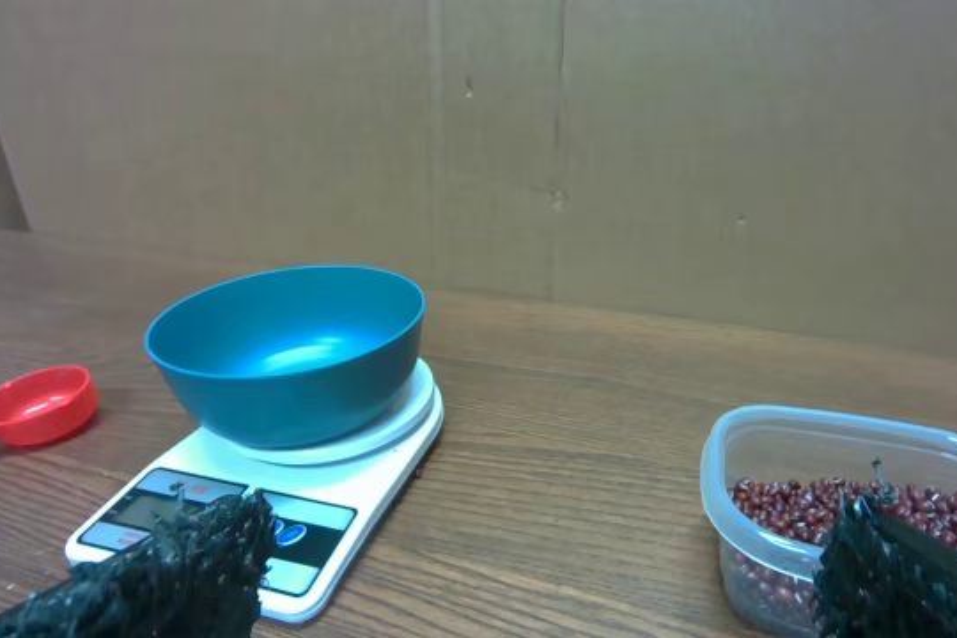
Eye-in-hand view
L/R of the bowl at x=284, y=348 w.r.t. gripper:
left
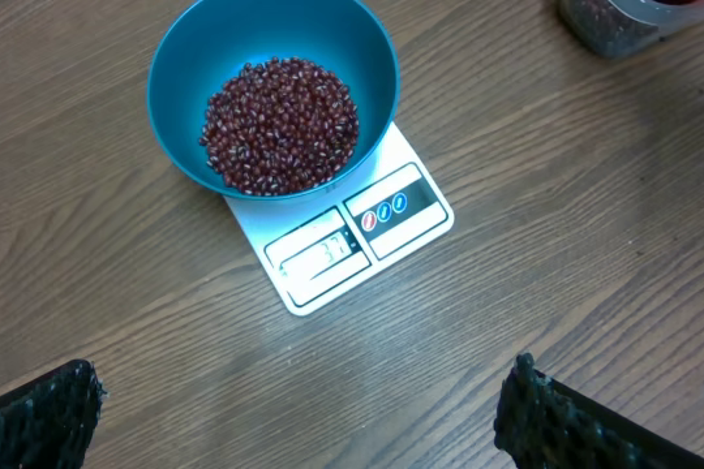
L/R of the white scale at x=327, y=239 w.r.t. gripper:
right
